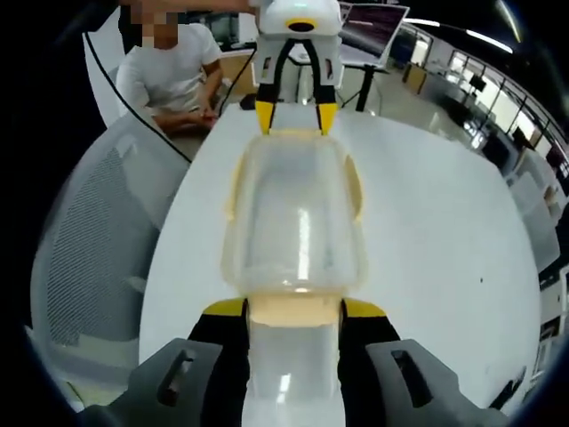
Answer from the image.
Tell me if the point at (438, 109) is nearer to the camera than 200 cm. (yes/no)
no
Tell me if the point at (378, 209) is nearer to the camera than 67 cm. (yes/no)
yes
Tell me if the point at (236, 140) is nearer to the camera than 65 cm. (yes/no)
yes
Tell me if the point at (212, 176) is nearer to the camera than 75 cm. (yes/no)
yes
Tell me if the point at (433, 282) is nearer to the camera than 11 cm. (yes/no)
no
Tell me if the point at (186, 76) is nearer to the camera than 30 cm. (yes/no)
no
